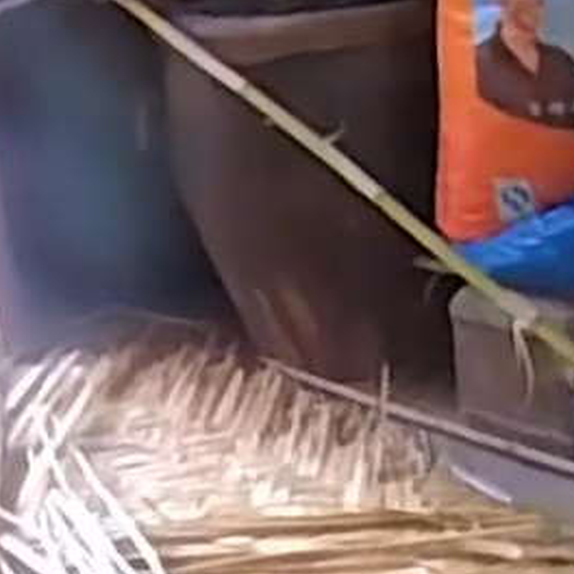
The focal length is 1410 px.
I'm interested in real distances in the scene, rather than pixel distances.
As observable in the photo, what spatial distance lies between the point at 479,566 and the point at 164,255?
774mm

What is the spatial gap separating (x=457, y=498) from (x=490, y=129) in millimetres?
401

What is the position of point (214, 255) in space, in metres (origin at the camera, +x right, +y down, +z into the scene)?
(-0.096, -0.041, 1.905)

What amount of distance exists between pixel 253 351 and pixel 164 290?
0.171m

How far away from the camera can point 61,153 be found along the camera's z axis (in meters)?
1.973

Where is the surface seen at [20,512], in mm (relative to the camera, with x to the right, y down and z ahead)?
(-292, 248, 1557)

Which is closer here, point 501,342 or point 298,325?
point 501,342

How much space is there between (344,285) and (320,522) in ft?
1.308

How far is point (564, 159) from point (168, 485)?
1.892 feet

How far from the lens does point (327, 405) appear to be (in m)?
1.741

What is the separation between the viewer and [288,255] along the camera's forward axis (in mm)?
1832

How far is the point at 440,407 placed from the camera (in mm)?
1683

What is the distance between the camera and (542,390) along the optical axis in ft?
5.052

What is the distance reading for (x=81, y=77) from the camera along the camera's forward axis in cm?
190.7

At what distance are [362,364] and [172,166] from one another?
366 millimetres

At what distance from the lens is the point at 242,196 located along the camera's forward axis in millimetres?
1846

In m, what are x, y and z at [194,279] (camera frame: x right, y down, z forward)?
(-0.125, -0.009, 1.941)

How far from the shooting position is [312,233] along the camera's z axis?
1.792 m

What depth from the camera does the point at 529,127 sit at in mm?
1489
